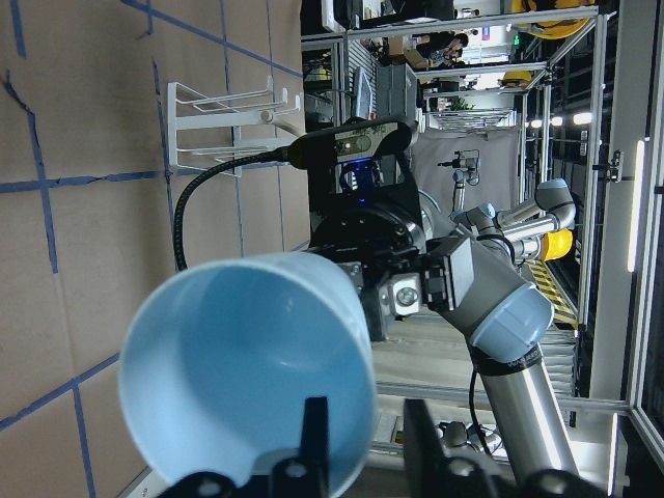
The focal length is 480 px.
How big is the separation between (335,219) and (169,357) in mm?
164

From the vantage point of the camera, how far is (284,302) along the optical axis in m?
0.20

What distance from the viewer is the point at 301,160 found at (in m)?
0.32

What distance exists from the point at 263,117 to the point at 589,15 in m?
1.50

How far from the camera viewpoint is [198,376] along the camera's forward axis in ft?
0.56

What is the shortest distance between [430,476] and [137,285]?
650mm

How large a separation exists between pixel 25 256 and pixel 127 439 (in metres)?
0.31

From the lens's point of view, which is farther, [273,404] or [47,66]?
[47,66]

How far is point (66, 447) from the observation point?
574 mm

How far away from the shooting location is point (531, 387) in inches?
18.80

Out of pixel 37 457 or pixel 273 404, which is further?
pixel 37 457

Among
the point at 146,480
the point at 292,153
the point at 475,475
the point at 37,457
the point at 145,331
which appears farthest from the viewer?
the point at 146,480

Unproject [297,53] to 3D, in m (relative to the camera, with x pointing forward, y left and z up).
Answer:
(1.325, 0.108, 0.539)

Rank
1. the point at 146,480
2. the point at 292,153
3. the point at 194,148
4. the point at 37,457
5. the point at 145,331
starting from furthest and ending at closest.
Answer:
1. the point at 194,148
2. the point at 146,480
3. the point at 37,457
4. the point at 292,153
5. the point at 145,331

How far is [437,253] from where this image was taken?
24.4cm

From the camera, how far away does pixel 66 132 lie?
22.27 inches

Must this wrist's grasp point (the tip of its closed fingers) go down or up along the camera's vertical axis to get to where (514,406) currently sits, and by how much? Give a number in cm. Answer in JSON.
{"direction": "down", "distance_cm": 10.0}

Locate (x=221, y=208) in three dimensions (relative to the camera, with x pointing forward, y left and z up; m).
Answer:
(0.929, 0.222, 0.078)

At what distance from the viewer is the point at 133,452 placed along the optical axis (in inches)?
27.28

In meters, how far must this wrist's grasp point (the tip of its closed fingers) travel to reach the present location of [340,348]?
0.04

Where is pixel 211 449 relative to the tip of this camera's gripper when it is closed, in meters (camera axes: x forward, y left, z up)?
(-0.001, 0.054, -0.009)

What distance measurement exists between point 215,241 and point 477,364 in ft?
1.88

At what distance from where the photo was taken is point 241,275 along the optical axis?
0.19 metres

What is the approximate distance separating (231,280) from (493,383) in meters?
0.39

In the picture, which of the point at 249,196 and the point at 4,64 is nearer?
the point at 4,64

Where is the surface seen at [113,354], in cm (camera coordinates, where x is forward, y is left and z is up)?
(65.1, 30.2, -14.4)

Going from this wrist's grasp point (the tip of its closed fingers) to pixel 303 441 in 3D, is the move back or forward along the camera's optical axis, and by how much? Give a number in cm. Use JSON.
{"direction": "back", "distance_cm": 3.2}
